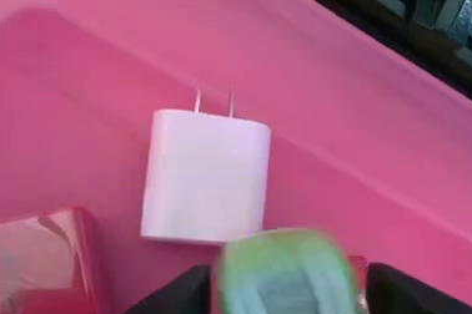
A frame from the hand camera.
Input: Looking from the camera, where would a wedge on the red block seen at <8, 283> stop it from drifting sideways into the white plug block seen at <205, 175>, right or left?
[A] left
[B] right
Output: [B]
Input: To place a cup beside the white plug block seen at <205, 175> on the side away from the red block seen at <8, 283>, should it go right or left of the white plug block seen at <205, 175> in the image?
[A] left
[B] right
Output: [B]
